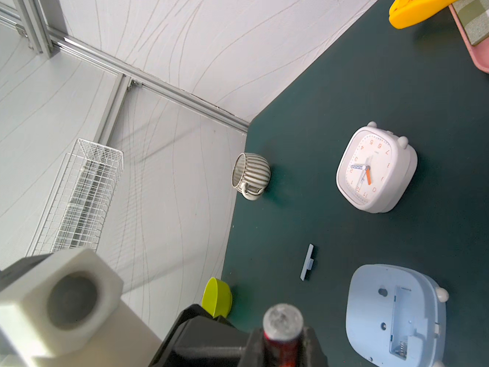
Which object, the battery at (x=282, y=316) or the white alarm clock at (x=380, y=160), has more distance to the camera? the white alarm clock
Jaw opening for the white alarm clock at (x=380, y=160) (cm)? 9.2 cm
